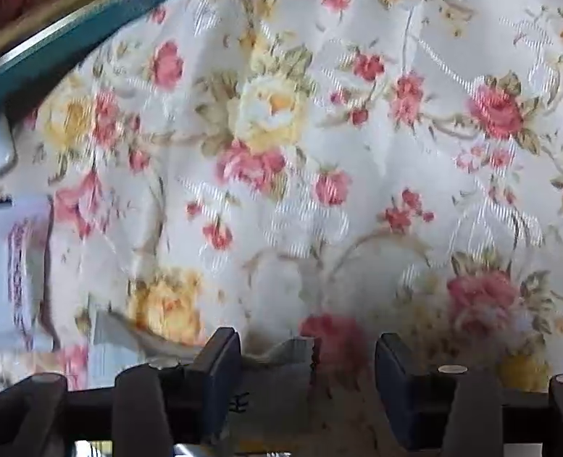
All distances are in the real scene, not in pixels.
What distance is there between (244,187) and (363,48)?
67 mm

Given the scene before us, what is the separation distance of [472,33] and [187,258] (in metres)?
0.14

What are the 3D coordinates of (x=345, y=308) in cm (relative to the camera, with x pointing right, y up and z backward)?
(2.1, -2.7, -17.7)

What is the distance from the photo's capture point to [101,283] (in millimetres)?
193

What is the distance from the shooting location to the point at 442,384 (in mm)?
93

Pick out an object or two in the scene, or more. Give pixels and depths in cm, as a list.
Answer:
- white strip (19, 271): 19.0 cm
- silver packet (268, 390): 16.7 cm

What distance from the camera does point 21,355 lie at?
19.5cm

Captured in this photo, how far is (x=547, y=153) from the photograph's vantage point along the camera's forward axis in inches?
7.00

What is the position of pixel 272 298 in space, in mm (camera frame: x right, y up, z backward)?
(-3, -23, -180)

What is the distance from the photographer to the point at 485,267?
175 millimetres

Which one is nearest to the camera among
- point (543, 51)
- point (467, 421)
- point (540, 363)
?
point (467, 421)

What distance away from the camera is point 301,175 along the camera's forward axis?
0.18 meters

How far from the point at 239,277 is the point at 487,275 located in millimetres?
85

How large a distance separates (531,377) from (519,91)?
0.10 m

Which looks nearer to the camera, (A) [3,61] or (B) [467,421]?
(B) [467,421]

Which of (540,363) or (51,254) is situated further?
(51,254)

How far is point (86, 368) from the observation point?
0.616 feet

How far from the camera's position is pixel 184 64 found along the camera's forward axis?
7.24 inches
